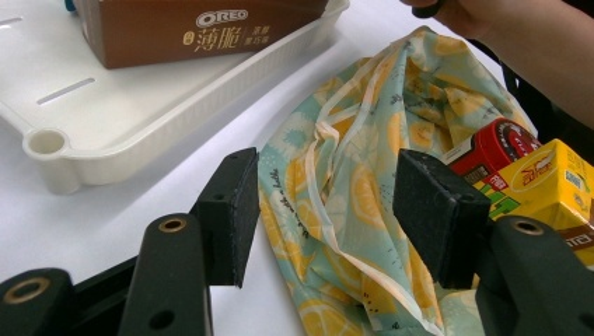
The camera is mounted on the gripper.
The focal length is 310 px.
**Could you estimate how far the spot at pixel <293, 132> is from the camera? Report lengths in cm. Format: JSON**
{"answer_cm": 21.6}

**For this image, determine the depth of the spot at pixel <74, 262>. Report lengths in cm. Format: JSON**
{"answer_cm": 14.6}

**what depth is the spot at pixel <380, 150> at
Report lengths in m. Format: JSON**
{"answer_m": 0.182}

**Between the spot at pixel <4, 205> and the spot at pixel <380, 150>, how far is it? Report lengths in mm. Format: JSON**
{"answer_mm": 197}

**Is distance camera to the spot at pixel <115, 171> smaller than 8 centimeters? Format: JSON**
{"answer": false}

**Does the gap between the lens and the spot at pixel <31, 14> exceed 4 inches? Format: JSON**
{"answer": true}

